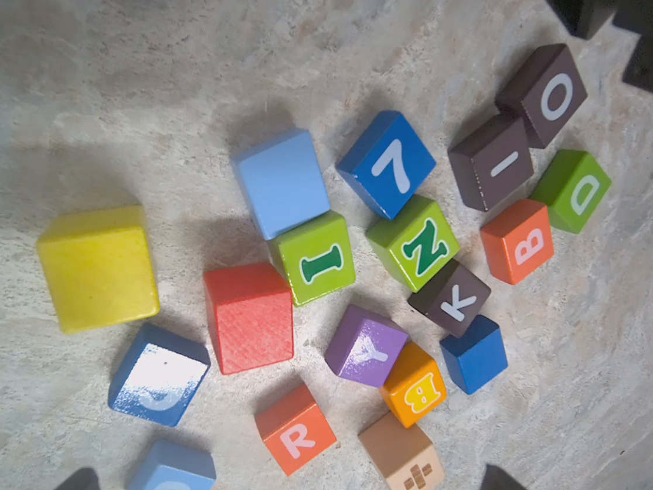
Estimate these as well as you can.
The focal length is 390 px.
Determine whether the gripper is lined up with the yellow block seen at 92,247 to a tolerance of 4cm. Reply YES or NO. NO.
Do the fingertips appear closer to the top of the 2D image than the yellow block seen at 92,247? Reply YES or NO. NO.
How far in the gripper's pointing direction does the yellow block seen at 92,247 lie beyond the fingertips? 0.041m ahead.
